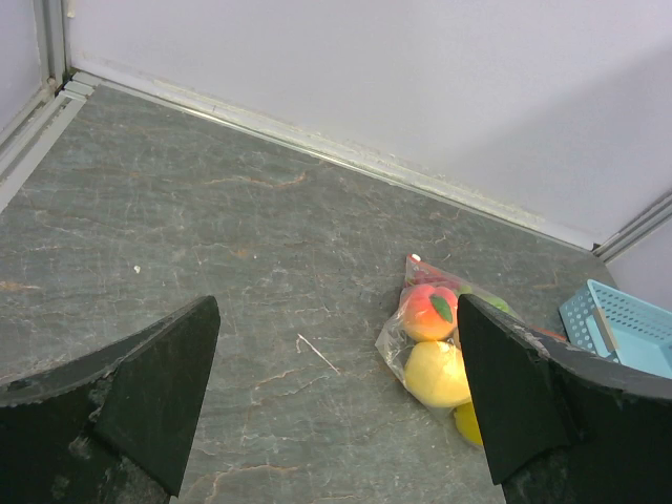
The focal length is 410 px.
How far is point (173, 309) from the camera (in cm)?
45.3
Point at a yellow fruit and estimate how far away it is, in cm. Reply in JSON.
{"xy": [435, 375], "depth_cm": 46.3}
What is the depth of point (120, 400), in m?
0.082
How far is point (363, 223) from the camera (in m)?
0.684
